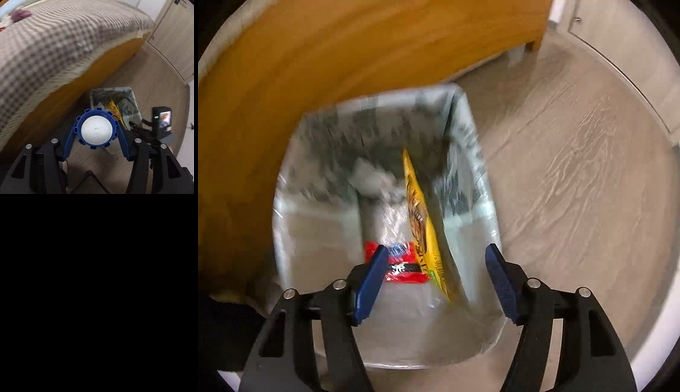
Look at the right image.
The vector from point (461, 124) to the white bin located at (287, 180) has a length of twenty centimetres.
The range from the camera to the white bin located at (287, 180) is sixteen centimetres.
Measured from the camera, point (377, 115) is eighteen centimetres away.
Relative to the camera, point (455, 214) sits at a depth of twenty-two centimetres.
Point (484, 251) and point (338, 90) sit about twenty-six centimetres from each other.
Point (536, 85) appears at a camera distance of thirty-nine centimetres.
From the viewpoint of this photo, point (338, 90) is nineteen centimetres away.
